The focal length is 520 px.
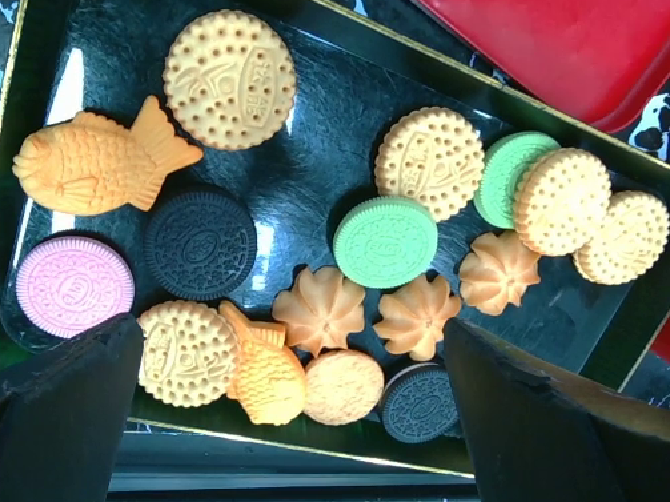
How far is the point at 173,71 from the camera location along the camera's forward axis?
17.8 cm

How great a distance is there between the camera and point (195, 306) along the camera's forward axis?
208 mm

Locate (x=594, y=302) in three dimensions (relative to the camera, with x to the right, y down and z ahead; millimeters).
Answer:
(138, 28, 283)

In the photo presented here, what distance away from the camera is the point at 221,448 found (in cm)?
26.5

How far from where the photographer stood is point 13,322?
0.204m

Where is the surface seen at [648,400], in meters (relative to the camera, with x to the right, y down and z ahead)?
(0.193, 0.093, 0.330)

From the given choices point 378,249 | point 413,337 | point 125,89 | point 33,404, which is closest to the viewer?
point 33,404

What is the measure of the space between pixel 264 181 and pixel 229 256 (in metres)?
0.034

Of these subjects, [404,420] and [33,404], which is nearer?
[33,404]

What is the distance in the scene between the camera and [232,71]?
0.182 meters

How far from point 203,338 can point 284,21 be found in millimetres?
126

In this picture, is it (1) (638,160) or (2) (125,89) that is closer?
(2) (125,89)

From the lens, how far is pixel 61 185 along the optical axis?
172 mm

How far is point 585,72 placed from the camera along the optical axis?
0.236 meters

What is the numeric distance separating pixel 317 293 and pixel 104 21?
131 millimetres

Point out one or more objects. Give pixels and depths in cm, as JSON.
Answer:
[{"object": "black tray", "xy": [313, 175], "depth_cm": 21.6}, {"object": "cookies", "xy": [380, 241], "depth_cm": 21.6}]

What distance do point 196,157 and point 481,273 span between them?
14.1 cm

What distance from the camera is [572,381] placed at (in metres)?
0.102
